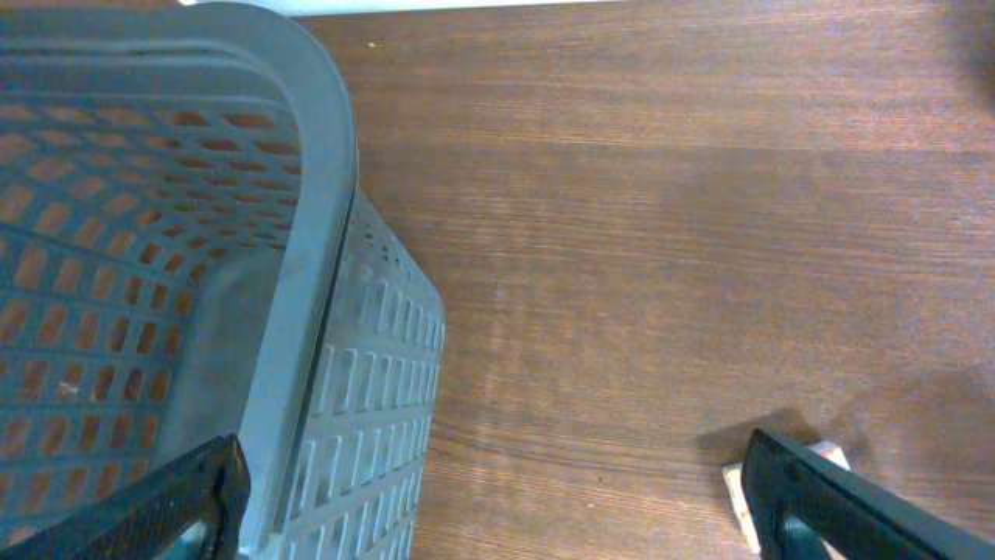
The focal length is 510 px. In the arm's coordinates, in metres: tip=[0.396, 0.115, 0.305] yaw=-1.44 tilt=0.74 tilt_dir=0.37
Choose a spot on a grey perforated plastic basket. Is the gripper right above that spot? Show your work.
Grey perforated plastic basket: at (223, 305)
Spot straight below the gripper: (582, 425)
Offset right in the picture ~ -0.316 m
Offset up in the picture ~ 0.099 m
Picture right, in the arm's axes = (cos(yaw), sin(yaw)) = (cos(-1.44), sin(-1.44)) = (0.130, -0.991)
Picture up, in the arm's axes = (-sin(yaw), cos(yaw)) = (0.991, 0.130)
Move = offset right * picture right + offset up * picture up = -0.316 * (0.130, -0.991) + 0.099 * (0.991, 0.130) = (0.057, 0.326) m
Target = tip + move = (0.396, 0.115) + (0.057, 0.326) = (0.453, 0.441) m
Distance to move = sqrt(0.057**2 + 0.326**2) = 0.331 m
Lined up (within 0.02 m)? 0.331 >= 0.02, so no
